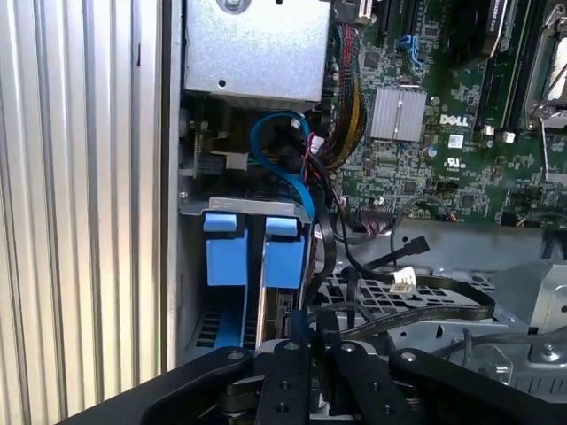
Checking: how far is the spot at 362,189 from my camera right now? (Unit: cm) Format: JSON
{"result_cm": 31.9}
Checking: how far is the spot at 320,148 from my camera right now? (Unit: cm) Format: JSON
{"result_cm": 25.5}
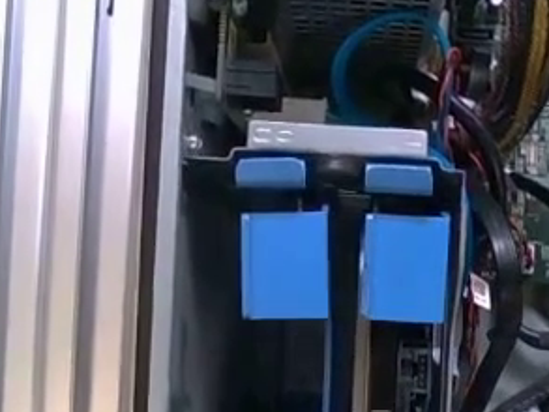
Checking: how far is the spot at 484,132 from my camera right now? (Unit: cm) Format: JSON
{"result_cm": 23.6}
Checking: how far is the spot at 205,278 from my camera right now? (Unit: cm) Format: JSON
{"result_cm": 21.5}
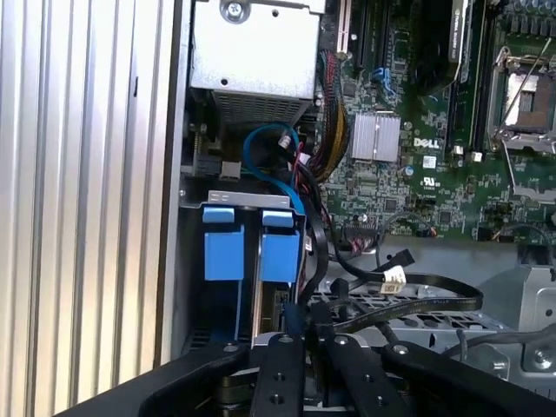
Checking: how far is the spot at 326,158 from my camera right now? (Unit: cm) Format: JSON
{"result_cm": 25.7}
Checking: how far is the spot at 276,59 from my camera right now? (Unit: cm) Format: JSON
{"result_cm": 17.2}
